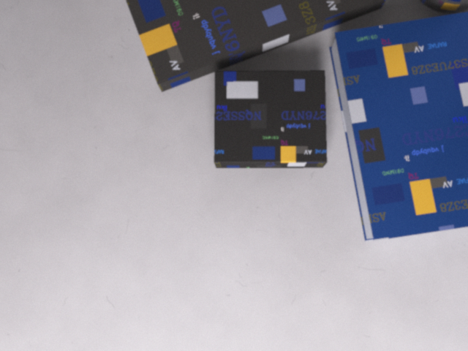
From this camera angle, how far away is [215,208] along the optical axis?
44.5cm

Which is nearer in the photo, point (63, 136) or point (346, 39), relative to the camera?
point (346, 39)

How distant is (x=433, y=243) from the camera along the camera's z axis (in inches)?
17.13

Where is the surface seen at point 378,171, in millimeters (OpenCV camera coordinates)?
(113, -3, 413)

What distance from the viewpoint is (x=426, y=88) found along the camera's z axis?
1.383 ft

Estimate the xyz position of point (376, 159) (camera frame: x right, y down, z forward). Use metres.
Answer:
(0.111, -0.012, 0.415)

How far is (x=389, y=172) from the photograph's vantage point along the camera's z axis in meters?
0.41

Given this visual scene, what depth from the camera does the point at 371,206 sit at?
410mm

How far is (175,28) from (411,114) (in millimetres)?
206

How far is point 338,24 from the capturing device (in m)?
0.46

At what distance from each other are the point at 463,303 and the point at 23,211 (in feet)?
1.22

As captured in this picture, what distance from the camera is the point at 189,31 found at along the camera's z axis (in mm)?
445

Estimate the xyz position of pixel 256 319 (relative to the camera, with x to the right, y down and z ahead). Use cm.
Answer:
(1.8, 11.8, 43.1)

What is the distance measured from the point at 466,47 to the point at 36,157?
1.210 ft

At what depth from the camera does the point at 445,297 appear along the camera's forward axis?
0.43 metres

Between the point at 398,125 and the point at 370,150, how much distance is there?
0.03 metres

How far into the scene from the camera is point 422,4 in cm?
46.5

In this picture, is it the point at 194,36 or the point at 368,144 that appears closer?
the point at 368,144

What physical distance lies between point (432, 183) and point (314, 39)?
16.0 centimetres

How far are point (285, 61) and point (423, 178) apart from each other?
0.502 ft
